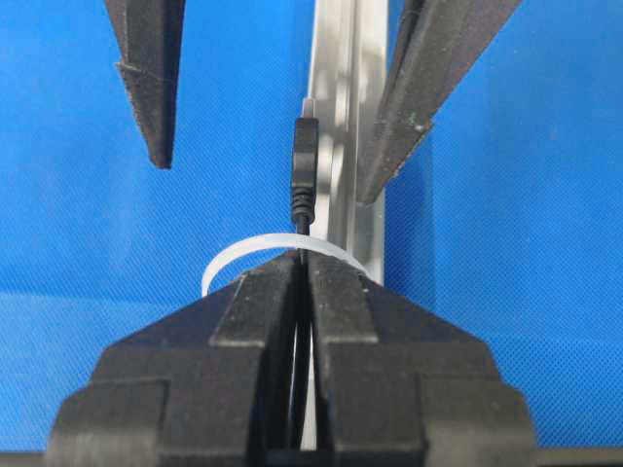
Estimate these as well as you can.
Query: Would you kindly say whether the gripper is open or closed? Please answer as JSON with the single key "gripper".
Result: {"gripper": "open"}
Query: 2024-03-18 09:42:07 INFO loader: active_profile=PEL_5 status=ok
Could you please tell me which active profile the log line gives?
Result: The active profile in the log line is PEL_5.
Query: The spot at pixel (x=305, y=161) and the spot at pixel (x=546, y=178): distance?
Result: ~5.2 in
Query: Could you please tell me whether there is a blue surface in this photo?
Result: Yes, there is.
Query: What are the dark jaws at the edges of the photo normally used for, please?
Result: Gripping and holding objects
